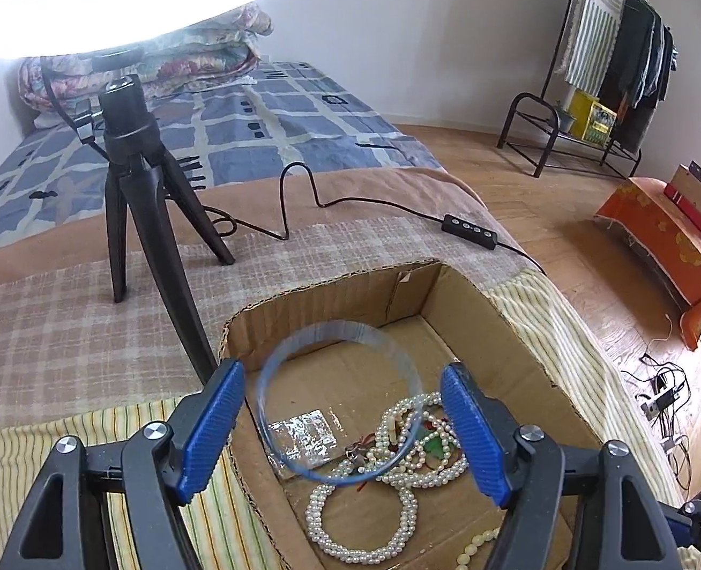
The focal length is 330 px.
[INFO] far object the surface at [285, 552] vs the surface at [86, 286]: the surface at [86, 286]
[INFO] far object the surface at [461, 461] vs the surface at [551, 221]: the surface at [551, 221]
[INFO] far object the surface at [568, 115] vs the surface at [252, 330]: the surface at [568, 115]
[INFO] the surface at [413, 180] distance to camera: 44.9cm
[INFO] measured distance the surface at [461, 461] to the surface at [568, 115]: 192.1cm
